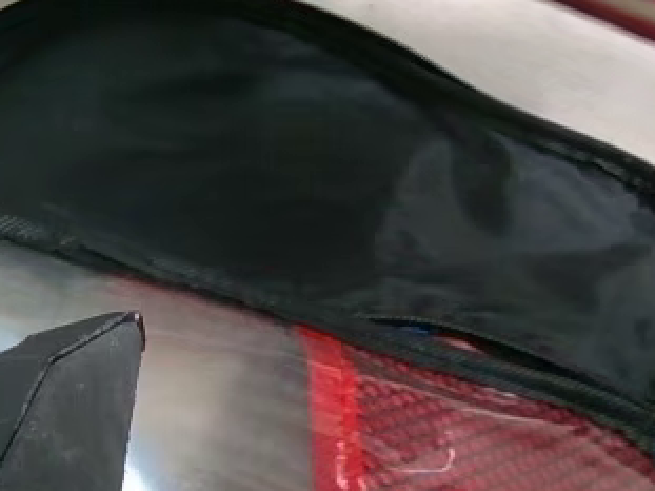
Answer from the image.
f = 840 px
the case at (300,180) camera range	28 cm
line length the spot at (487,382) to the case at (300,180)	10 cm
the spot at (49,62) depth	29 cm
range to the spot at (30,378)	8 cm
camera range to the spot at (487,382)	21 cm
